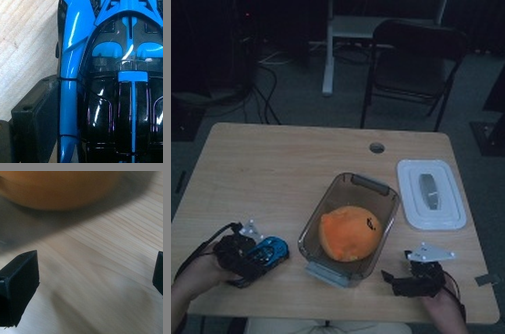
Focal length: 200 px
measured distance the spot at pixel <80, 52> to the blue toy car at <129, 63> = 0.8in
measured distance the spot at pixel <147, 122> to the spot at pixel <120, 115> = 0.4in
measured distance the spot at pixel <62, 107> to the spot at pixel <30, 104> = 0.6in
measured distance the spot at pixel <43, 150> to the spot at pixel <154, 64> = 2.0in
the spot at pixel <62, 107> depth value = 3.2in
